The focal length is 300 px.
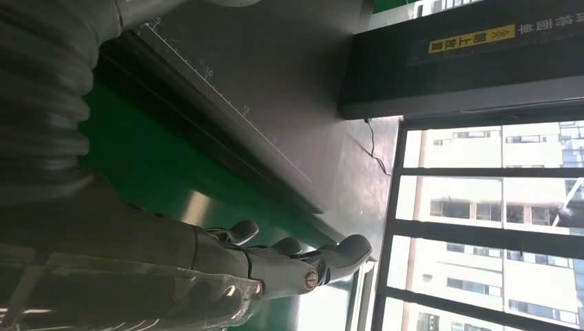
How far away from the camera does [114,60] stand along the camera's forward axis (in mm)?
170

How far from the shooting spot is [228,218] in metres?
0.324

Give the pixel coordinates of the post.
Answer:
(468, 62)

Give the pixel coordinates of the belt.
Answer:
(151, 173)
